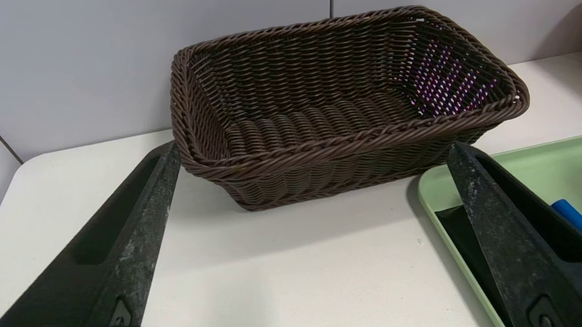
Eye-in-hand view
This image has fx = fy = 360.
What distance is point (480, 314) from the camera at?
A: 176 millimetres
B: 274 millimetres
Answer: B
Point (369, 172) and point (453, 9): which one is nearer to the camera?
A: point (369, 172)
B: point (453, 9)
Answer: A
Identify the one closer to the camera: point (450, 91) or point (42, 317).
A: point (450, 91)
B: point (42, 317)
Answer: B
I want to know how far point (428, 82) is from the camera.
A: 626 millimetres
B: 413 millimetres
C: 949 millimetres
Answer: B
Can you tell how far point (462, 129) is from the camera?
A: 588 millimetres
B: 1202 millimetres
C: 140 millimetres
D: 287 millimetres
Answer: D
